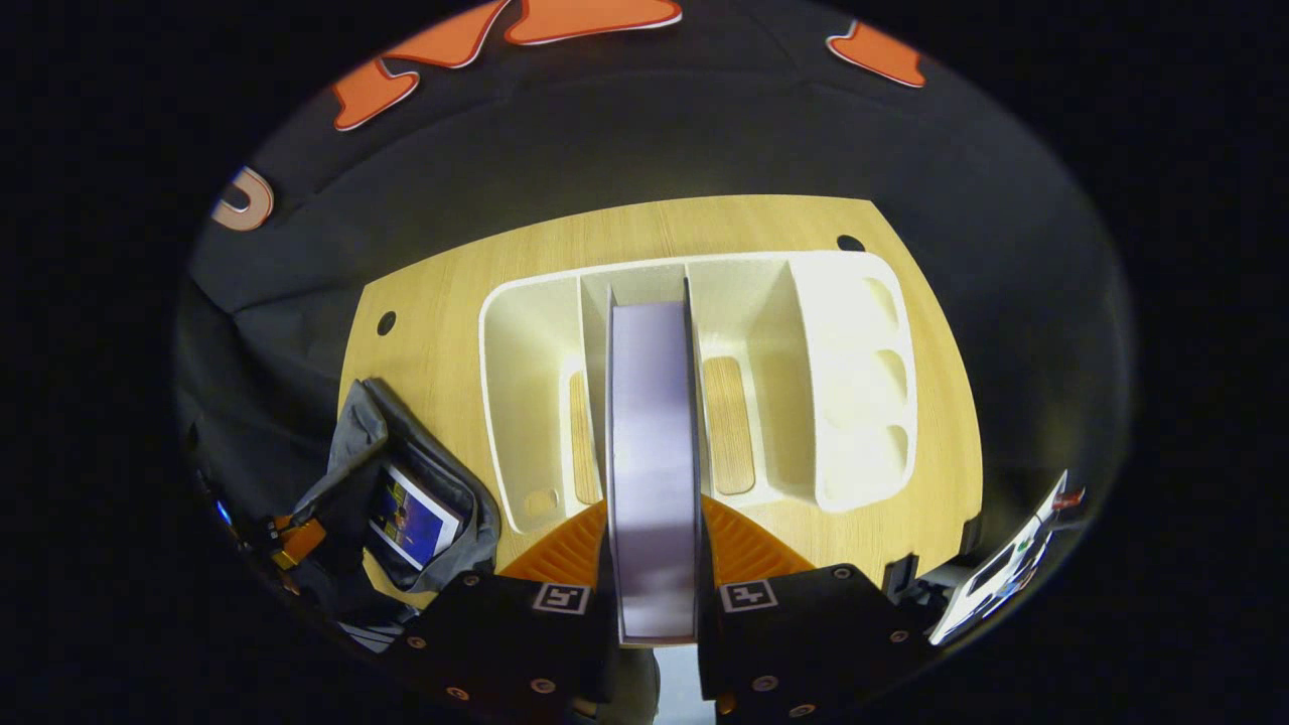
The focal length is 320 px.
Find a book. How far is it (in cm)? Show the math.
Pixel: (653, 443)
Endpoints: (606, 467), (697, 465)
Size in the image = sqrt((697 - 606)^2 + (467 - 465)^2) = 91 px
Physical size: about 3.3 cm
Distance = focal length * physical size / size in the image = 320 * 3.3 / 91 = 11.6 cm
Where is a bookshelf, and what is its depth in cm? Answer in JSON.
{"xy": [525, 403], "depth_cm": 29.5}
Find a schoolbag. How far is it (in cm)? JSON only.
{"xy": [403, 503], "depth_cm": 32.7}
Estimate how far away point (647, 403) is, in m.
0.12
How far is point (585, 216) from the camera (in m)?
0.47
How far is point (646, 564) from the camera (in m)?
0.10
